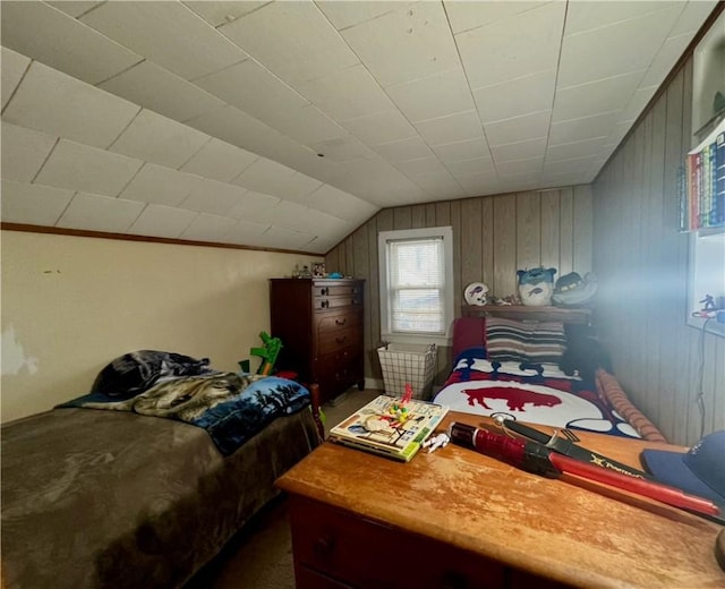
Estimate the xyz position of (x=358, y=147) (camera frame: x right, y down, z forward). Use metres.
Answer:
(-0.03, -0.96, 2.11)

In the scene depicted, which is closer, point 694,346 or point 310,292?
point 694,346

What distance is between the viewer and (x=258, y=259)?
3.23 metres

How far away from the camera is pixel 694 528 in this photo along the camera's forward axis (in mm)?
612

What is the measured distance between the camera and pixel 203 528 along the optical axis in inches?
53.5

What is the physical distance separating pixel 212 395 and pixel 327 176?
1825 millimetres

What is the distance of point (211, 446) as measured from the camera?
1.49m

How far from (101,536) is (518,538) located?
1.25 metres

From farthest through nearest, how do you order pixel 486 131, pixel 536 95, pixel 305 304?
1. pixel 305 304
2. pixel 486 131
3. pixel 536 95

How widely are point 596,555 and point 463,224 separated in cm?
325

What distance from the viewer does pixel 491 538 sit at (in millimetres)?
594

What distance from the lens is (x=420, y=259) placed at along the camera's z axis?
375 cm

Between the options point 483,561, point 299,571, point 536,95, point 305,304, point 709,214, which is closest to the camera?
point 483,561

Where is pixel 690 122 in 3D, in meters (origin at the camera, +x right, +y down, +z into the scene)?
(1.25, -0.65, 1.23)

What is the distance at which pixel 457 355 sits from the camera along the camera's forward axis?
10.2ft

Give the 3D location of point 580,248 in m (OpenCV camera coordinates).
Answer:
(2.09, -0.44, 3.08)

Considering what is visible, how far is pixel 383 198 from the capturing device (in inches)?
134

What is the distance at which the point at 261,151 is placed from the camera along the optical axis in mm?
2082

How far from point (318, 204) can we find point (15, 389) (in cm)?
238

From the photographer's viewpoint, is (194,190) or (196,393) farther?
(194,190)

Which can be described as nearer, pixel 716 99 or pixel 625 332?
pixel 716 99

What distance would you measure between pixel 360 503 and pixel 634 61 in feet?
6.22

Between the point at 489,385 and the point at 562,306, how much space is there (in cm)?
132
